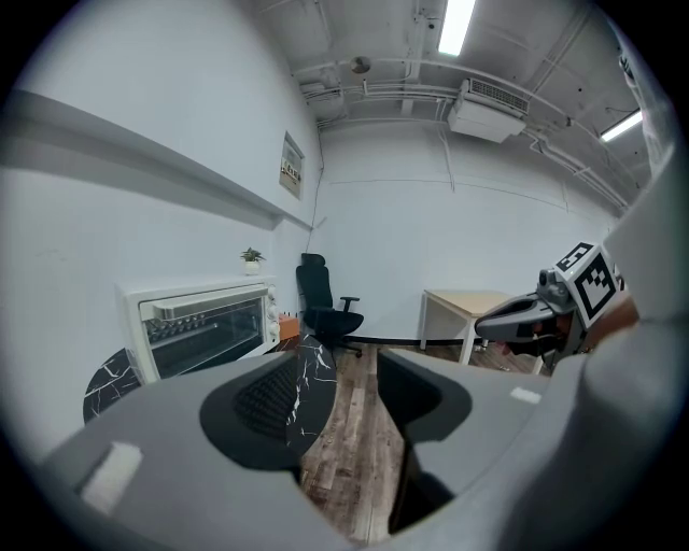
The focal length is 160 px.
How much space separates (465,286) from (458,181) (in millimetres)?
1383

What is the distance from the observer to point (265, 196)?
3.334 feet

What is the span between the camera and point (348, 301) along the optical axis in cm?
189.2

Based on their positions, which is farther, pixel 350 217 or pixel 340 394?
pixel 350 217

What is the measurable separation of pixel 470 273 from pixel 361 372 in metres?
1.756

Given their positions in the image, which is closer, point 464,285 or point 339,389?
point 339,389

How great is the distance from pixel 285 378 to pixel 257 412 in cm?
3.1

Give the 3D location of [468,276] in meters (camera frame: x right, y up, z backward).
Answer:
(1.612, -0.043, -1.729)

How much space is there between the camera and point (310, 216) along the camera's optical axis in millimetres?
1851

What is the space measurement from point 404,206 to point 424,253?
2.092 feet

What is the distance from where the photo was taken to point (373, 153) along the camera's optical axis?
1.882 m

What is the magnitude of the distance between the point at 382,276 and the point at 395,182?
1.212 m

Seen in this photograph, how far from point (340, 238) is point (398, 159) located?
1.325 meters

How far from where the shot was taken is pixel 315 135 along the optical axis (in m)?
1.797

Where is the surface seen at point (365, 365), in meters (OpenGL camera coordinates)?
(0.256, -0.954, -1.519)

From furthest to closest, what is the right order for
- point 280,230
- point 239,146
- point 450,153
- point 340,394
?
point 450,153 > point 280,230 > point 340,394 > point 239,146

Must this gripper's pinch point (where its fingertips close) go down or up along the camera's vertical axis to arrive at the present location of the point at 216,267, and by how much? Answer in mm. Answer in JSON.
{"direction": "up", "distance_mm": 84}

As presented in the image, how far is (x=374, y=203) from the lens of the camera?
1.921 meters

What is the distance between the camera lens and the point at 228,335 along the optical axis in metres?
0.361

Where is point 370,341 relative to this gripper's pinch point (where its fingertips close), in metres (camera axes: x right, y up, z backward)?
(0.387, -0.849, -1.887)

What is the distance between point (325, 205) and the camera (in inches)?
79.98

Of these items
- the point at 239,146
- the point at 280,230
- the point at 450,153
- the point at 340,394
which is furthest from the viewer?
the point at 450,153

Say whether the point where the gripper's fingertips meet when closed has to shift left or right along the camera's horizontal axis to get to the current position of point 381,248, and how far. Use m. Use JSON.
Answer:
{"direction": "right", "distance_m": 0.493}

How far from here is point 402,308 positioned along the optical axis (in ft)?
6.278

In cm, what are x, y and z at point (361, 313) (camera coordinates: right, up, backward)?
(26.2, -52.4, -201.4)

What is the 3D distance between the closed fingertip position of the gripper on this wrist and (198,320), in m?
0.365
